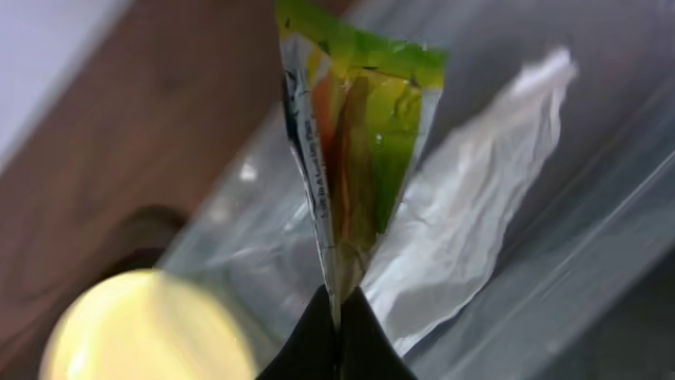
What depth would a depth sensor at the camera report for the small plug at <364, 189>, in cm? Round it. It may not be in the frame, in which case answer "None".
None
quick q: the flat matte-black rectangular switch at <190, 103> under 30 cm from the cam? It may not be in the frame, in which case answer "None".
None
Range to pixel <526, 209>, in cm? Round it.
20 cm
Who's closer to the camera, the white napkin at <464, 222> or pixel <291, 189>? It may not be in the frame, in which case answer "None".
the white napkin at <464, 222>
